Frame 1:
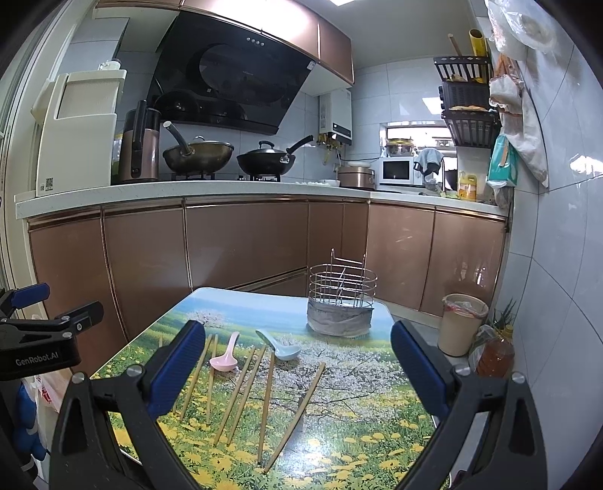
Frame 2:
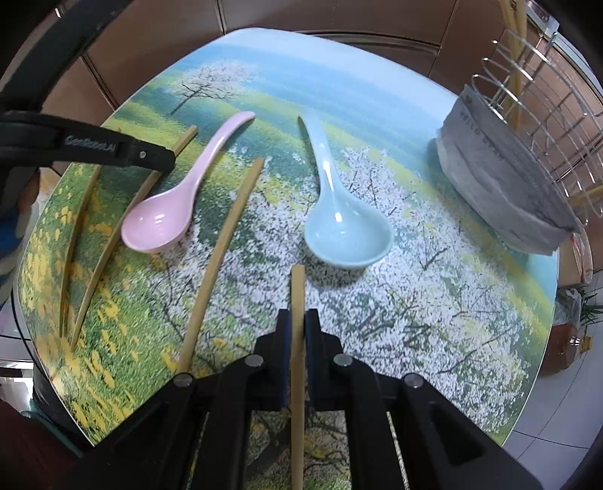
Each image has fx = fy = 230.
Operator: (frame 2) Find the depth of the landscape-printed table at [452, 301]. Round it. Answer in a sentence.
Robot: It's roughly 13 centimetres from the lens.
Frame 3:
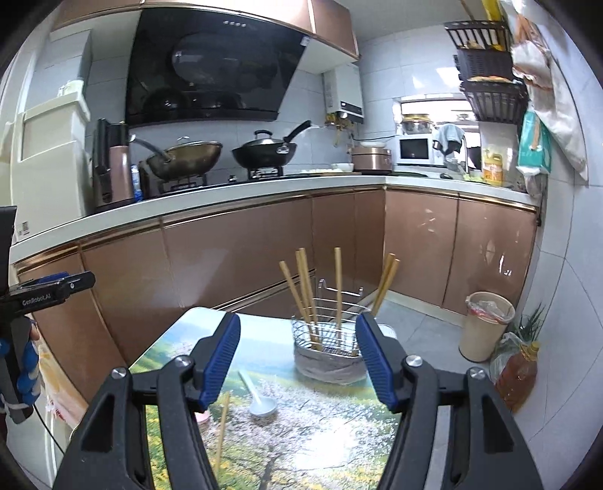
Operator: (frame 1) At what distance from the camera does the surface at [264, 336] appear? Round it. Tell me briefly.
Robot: Around 48 centimetres.
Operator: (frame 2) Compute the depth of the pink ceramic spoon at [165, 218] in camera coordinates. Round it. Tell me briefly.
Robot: Maybe 13 centimetres.
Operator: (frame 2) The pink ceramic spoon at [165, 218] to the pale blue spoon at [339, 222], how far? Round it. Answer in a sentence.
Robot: That's roughly 11 centimetres.
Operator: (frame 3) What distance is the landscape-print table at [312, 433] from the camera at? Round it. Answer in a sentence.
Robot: Its depth is about 29 centimetres.
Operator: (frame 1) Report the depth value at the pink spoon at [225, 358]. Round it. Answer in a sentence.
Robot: Its depth is about 38 centimetres.
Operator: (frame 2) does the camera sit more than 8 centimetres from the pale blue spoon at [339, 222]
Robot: Yes.
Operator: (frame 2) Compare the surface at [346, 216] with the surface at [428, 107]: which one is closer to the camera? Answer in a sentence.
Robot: I'd say the surface at [346, 216].
